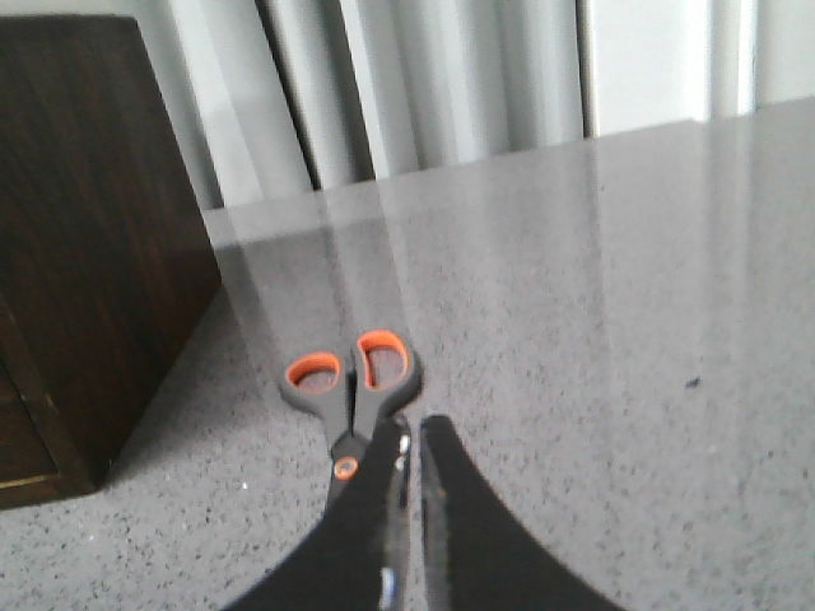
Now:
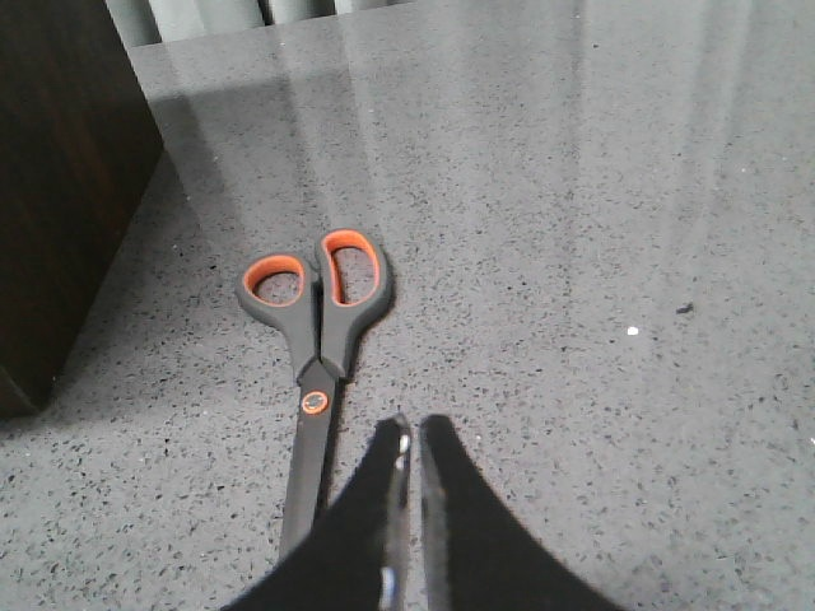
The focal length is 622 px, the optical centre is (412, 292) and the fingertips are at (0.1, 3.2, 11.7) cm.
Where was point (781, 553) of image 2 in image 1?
[798, 585]
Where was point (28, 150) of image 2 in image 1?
[114, 264]
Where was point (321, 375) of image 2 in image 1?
[353, 445]
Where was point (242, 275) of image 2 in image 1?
[284, 371]
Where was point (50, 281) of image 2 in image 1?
[118, 375]
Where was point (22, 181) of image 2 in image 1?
[106, 287]
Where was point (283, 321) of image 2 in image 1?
[319, 404]
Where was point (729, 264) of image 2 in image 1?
[734, 346]
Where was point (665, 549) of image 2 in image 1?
[683, 585]
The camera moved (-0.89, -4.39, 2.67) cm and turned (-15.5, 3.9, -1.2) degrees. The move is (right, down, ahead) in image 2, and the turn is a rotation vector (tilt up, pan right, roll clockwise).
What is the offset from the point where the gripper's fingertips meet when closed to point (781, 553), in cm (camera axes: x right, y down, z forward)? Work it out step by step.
Same point in image 1: (798, 585)
Lens distortion: small
Corrected for the turn = (798, 585) rotated by (15.5, -3.9, 1.2) degrees = (710, 398)
Parallax in y = 398 − 553 = -155 px
Pixels from centre = 398 − 292 = 106 px
Depth = (focal length × move down − pixels from centre × move ahead) ÷ parallax = (622 × (-4.39) − 106 × 2.67) ÷ (-155) = (-2730.58 − 283.02) ÷ (-155) = -3013.6 ÷ (-155) = 19.4 cm
Right of the camera = (x − centre x) × depth ÷ focal length = (781 − 412) × 19.4 ÷ 622 = 11.5 cm
Down from the camera = (y − centre y) × depth ÷ focal length = (553 − 292) × 19.4 ÷ 622 = 8.1 cm
Offset = (right, down, depth) − fingertips = (11.5, 8.1, 19.4) − (0.1, 3.2, 11.7) = (11.4, 4.9, 7.7) cm
Between the fingers? no
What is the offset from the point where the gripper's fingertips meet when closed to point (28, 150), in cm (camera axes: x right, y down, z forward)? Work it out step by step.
Same point in image 1: (114, 264)
Lens distortion: small
Corrected for the turn = (114, 264) rotated by (15.5, -3.9, 1.2) degrees = (45, 77)
Parallax in y = 77 − 150 = -73 px
Pixels from centre = 77 − 292 = -215 px
Depth = (focal length × move down − pixels from centre × move ahead) ÷ parallax = (622 × (-4.39) − (-215) × 2.67) ÷ (-73) = (-2730.58 − (-574.05)) ÷ (-73) = -2156.53 ÷ (-73) = 29.5 cm
Right of the camera ≈ -18.0 cm
Down from the camera ≈ -6.7 cm
Offset = (right, down, depth) − fingertips = (-18.0, -6.7, 29.5) − (0.1, 3.2, 11.7) = (-18.1, -9.9, 17.8) cm
Between the fingers? no
